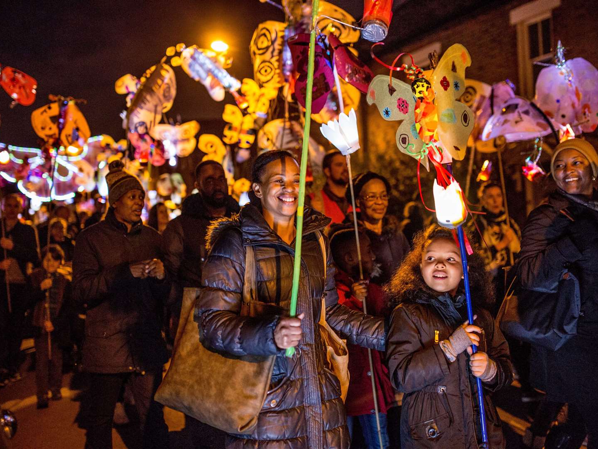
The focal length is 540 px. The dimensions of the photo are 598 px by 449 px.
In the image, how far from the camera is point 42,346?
6.05m

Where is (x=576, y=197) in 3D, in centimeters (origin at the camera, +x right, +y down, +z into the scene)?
(179, -17, 350)

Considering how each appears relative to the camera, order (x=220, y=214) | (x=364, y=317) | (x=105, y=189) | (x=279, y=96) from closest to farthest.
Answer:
1. (x=364, y=317)
2. (x=220, y=214)
3. (x=279, y=96)
4. (x=105, y=189)

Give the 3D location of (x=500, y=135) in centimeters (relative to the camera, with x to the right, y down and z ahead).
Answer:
(310, -136, 831)

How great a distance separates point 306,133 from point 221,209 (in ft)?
8.97

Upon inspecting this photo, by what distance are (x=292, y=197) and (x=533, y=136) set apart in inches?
242

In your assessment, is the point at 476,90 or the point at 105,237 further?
the point at 476,90

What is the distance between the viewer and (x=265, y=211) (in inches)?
110

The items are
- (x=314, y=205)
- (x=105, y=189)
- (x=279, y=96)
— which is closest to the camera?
(x=314, y=205)

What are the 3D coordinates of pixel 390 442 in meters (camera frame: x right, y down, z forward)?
(0.69, 1.65, 4.10)

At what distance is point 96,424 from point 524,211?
11322mm

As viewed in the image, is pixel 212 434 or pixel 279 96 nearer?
pixel 212 434

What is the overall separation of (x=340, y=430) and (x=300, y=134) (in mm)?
5490

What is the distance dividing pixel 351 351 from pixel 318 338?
1.31m

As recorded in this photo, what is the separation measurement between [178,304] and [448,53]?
3.07m

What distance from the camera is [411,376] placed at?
8.88 feet

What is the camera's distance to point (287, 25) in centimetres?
680

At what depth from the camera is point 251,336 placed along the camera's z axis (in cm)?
227

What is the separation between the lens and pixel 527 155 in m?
11.2

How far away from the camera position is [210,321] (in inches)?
94.5

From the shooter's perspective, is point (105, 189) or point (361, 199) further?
point (105, 189)

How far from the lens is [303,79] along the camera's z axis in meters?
4.18

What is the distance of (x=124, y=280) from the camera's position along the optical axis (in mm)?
3990
